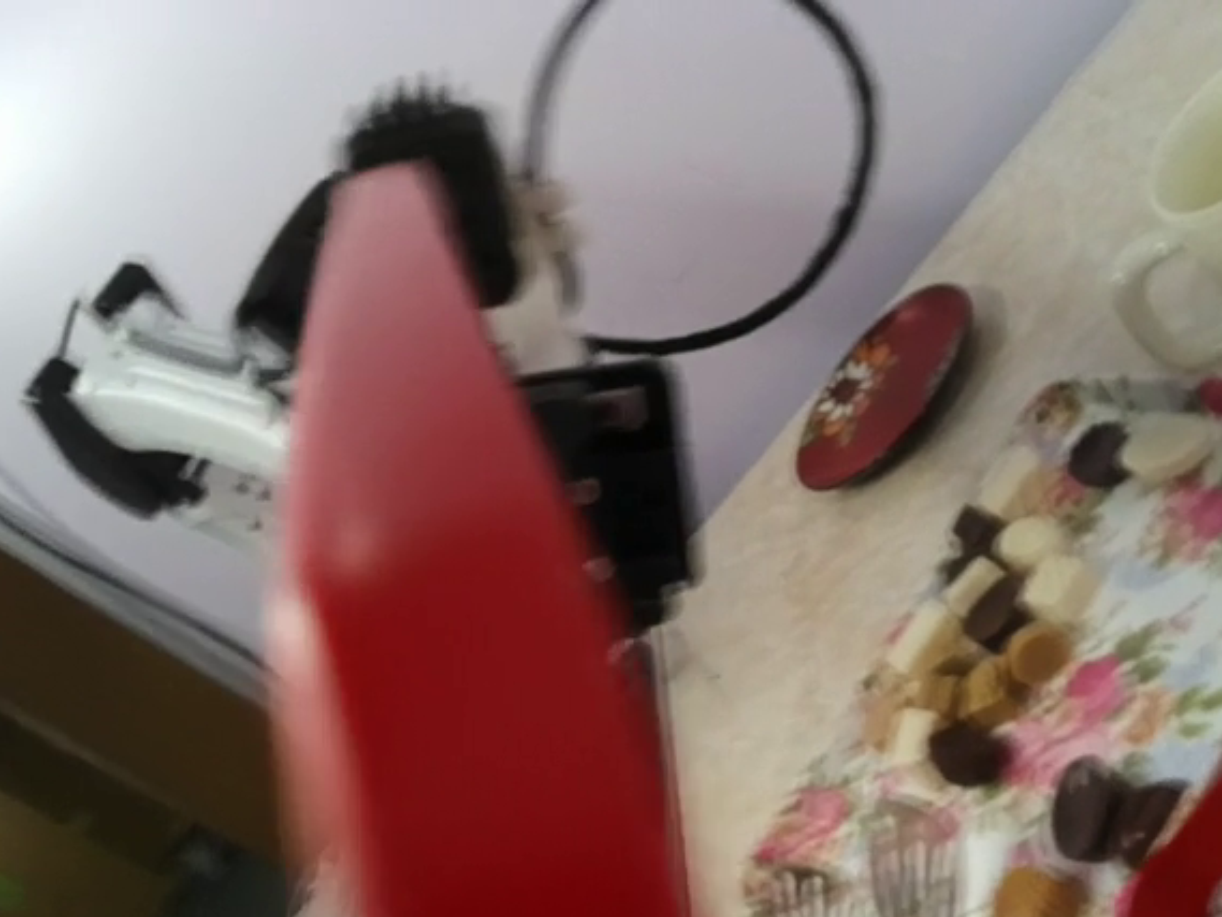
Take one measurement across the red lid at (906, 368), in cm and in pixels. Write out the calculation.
Real size ≈ 15.7 cm
Edge pixels: (805, 485), (967, 299)
Apparent size = √((967 − 805)² + (485 − 299)²) = 247 px
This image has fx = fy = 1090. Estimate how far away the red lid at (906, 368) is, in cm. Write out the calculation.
Distance from the camera = focal length × real size ÷ apparent size = 1090 × 15.7 ÷ 247 = 69.3 cm
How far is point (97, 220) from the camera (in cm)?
76.7
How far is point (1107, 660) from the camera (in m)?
0.394
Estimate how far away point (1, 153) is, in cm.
73.6
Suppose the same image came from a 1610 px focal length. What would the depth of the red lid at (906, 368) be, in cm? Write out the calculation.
Distance from the camera = focal length × real size ÷ apparent size = 1610 × 15.7 ÷ 247 = 102.3 cm
